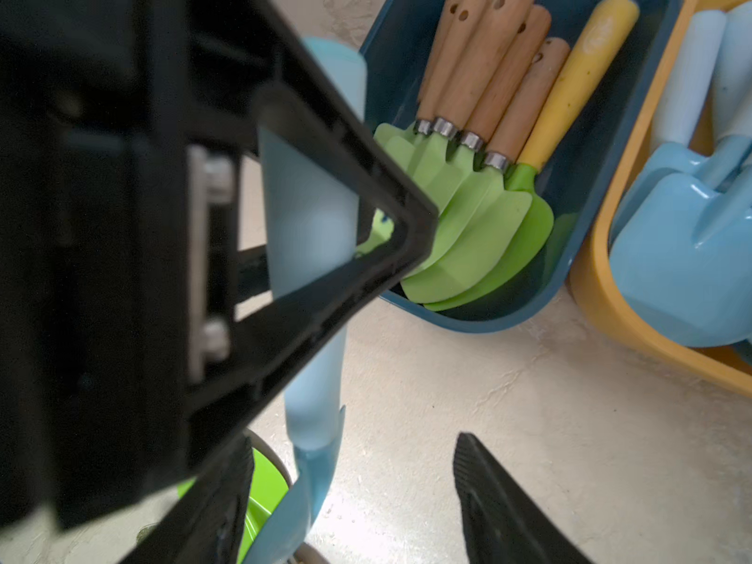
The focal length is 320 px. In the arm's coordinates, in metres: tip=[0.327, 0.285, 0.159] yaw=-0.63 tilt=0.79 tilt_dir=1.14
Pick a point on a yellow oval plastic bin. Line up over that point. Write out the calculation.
Yellow oval plastic bin: at (719, 365)
Going straight down, the gripper lands at: (390, 418)
Offset right in the picture ≈ 0.151 m
Offset up in the picture ≈ 0.029 m
Picture right, in the arm's axes = (cos(yaw), sin(yaw)) = (cos(-0.63), sin(-0.63)) = (0.808, -0.589)
Picture up, in the arm's axes = (-sin(yaw), cos(yaw)) = (0.589, 0.808)
Move = offset right × picture right + offset up × picture up = 0.151 × (0.808, -0.589) + 0.029 × (0.589, 0.808) = (0.139, -0.066) m
Goal = tip + move = (0.327, 0.285) + (0.139, -0.066) = (0.466, 0.219) m
Distance to move = √(0.139² + (-0.066)²) = 0.154 m
Lined up to begin with (within 0.02 m)? 0.154 ≥ 0.02, so no
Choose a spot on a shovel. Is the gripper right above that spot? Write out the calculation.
Shovel: at (706, 259)
Going straight down, the gripper lands at: (390, 418)
Offset right in the picture ≈ 0.176 m
Offset up in the picture ≈ 0.083 m
Picture right, in the arm's axes = (cos(yaw), sin(yaw)) = (cos(-0.63), sin(-0.63)) = (0.808, -0.589)
Picture up, in the arm's axes = (-sin(yaw), cos(yaw)) = (0.589, 0.808)
Move = offset right × picture right + offset up × picture up = 0.176 × (0.808, -0.589) + 0.083 × (0.589, 0.808) = (0.191, -0.037) m
Goal = tip + move = (0.327, 0.285) + (0.191, -0.037) = (0.518, 0.248) m
Distance to move = √(0.191² + (-0.037)²) = 0.195 m
Lined up (within 0.02 m)? 0.195 ≥ 0.02, so no
